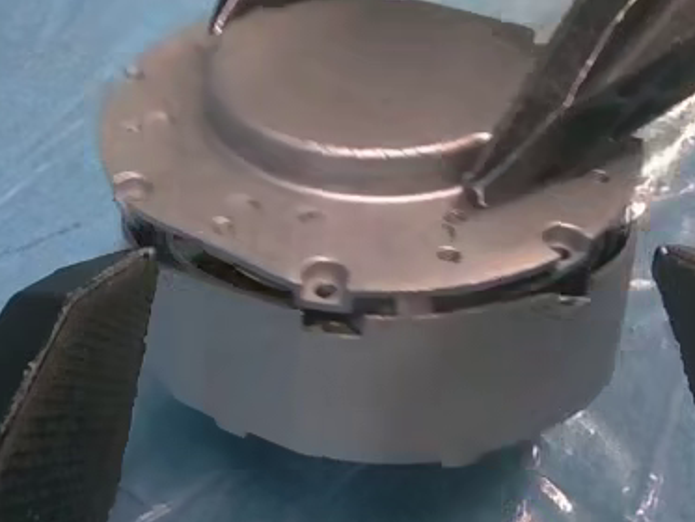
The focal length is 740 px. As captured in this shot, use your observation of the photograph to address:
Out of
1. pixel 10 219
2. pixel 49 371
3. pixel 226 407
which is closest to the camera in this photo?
pixel 49 371

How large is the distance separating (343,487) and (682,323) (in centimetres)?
7.7

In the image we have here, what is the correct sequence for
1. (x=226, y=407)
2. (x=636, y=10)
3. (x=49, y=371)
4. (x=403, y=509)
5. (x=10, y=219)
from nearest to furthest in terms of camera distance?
(x=49, y=371) → (x=636, y=10) → (x=226, y=407) → (x=403, y=509) → (x=10, y=219)

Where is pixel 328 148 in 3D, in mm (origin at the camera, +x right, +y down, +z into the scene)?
(-3, -16, 104)

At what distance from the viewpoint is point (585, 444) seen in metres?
0.158

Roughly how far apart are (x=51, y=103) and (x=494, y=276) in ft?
0.529

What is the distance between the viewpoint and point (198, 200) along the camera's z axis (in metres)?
0.105

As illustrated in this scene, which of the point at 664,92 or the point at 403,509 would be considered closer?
the point at 664,92

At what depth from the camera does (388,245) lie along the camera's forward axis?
98 millimetres

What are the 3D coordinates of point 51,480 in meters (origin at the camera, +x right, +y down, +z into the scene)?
(-0.027, 0.020, 0.068)

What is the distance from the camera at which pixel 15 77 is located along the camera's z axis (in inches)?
8.42

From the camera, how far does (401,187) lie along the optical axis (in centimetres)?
10.4

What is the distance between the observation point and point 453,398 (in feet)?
0.358

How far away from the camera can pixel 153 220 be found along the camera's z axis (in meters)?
0.103

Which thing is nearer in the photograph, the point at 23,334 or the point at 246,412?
the point at 23,334

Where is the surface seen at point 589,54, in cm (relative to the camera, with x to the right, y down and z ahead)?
(3.2, -2.8, 9.8)

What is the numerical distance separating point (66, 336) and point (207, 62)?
0.217 feet

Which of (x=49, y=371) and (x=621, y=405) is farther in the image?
(x=621, y=405)

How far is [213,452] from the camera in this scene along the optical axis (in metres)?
0.151

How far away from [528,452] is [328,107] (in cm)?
8.7

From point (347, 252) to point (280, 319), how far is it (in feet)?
0.042

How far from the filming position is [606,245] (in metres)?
0.106
